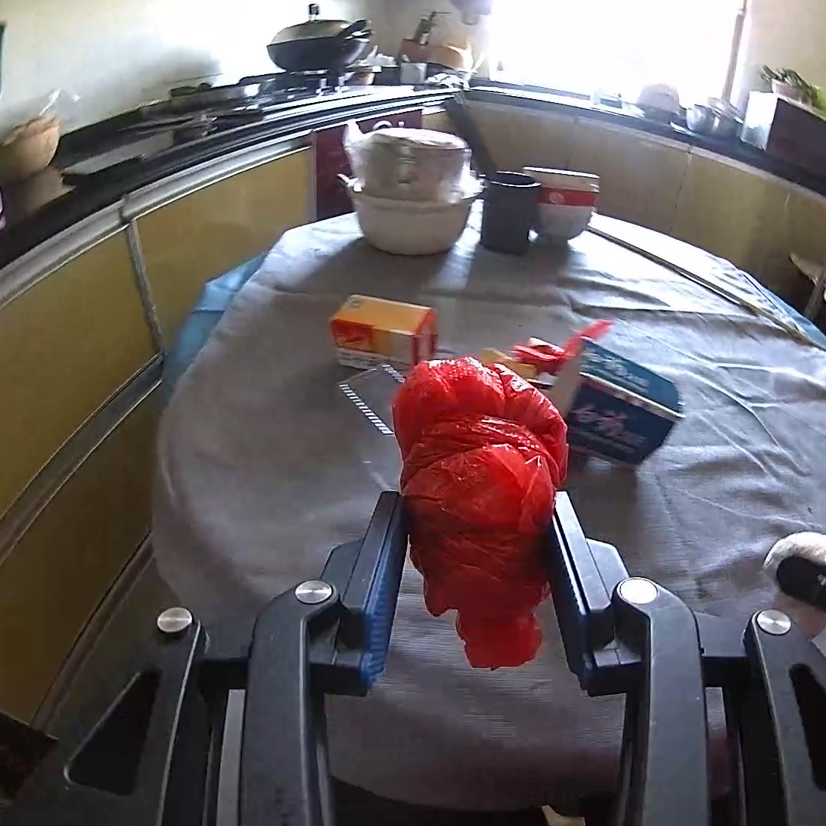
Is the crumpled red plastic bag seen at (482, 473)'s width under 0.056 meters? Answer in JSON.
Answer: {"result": true}
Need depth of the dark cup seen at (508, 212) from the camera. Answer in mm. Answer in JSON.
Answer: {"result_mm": 605}
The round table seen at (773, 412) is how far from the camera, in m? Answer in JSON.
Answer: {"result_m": 0.411}
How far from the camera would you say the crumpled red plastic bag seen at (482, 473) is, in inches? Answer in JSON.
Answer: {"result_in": 4.2}
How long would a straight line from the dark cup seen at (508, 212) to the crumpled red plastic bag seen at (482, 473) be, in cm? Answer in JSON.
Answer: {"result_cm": 56.4}
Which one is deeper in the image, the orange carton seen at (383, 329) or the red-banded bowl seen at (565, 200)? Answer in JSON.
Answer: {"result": "red-banded bowl"}
